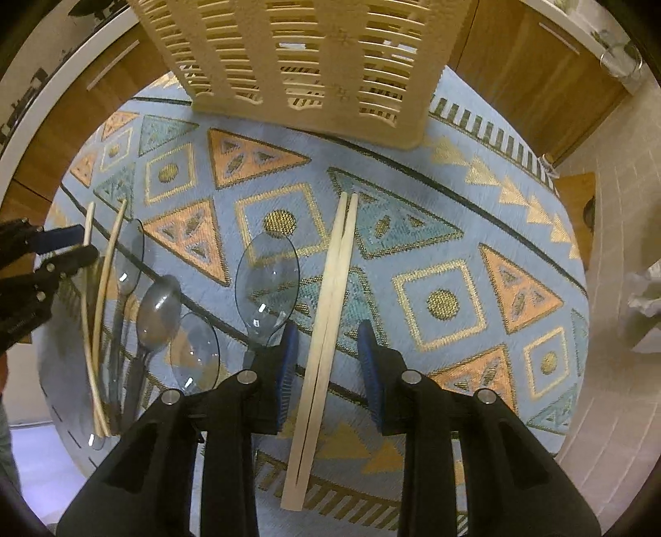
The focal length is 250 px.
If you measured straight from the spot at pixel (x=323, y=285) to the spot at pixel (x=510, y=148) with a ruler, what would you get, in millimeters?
183
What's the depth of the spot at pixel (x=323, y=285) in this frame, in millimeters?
135
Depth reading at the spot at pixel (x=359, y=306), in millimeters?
134
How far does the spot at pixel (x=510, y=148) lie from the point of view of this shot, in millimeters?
150
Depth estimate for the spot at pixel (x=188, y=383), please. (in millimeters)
128
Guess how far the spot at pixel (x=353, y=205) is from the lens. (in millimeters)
142
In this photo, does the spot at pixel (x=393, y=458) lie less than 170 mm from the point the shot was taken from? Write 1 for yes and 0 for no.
1
